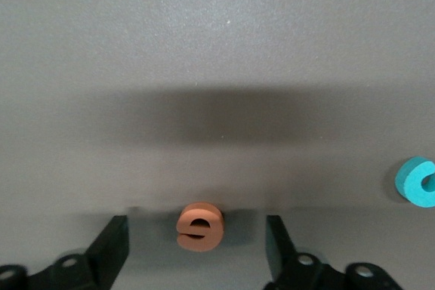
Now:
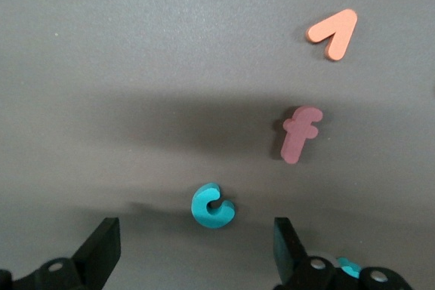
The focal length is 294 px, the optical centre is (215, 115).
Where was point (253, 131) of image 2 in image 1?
out of view
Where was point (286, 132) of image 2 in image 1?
out of view
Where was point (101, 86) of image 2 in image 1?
[285, 69]
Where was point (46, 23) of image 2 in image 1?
[217, 10]
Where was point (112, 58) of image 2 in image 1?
[294, 35]
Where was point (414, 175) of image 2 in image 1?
out of view
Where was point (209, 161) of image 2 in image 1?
[413, 132]
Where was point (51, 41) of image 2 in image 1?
[224, 29]
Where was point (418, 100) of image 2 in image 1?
out of view
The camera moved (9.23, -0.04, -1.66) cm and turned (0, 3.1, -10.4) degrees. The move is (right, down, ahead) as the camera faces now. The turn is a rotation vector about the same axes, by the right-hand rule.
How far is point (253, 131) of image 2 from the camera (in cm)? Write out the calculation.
In image 1: out of view, so can't triangulate
Estimated depth ≈ 16.5 cm
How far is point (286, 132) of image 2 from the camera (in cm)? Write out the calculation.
In image 1: out of view, so can't triangulate
Estimated depth ≈ 16.4 cm
